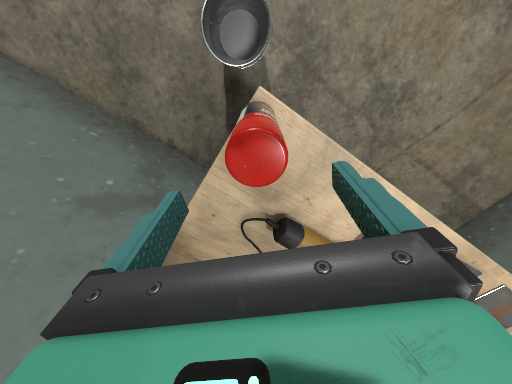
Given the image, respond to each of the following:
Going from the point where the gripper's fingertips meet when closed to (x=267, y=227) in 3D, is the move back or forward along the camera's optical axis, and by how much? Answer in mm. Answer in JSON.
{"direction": "forward", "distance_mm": 347}

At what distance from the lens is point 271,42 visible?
3.436 ft

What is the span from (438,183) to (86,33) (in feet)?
7.530

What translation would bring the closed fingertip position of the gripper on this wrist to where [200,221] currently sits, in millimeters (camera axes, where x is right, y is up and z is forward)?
(-133, -74, 340)

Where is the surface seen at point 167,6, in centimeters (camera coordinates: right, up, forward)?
(-42.4, 88.8, 98.2)

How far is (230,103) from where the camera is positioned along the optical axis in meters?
1.194

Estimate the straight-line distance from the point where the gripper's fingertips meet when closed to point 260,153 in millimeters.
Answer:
58

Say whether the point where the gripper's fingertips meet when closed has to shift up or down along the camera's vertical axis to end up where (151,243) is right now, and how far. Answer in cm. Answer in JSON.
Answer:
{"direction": "down", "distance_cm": 3.1}

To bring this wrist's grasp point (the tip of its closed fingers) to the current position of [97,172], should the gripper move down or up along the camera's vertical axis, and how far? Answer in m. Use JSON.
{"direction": "up", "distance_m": 0.078}

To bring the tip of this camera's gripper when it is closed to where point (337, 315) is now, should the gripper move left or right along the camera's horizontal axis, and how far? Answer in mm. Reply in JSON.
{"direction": "right", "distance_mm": 18}

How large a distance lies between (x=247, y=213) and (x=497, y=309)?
33.81 inches

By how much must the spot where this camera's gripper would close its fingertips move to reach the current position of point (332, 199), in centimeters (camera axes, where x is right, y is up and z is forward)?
(17.1, -1.9, 30.4)

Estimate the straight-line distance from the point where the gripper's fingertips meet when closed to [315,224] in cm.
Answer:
37.8

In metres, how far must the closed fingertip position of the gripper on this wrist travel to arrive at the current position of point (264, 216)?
0.336

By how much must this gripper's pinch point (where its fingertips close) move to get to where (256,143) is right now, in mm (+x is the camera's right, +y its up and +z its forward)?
(1, 43, 41)

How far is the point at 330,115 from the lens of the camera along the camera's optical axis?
1220 millimetres

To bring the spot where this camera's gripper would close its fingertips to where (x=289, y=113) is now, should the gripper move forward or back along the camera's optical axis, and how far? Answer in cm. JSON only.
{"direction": "forward", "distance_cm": 21.5}

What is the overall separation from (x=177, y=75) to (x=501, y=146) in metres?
2.024

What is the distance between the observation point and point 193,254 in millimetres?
549

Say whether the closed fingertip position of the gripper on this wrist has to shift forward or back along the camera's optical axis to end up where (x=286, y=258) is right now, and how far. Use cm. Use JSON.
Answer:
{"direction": "back", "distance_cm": 9.1}
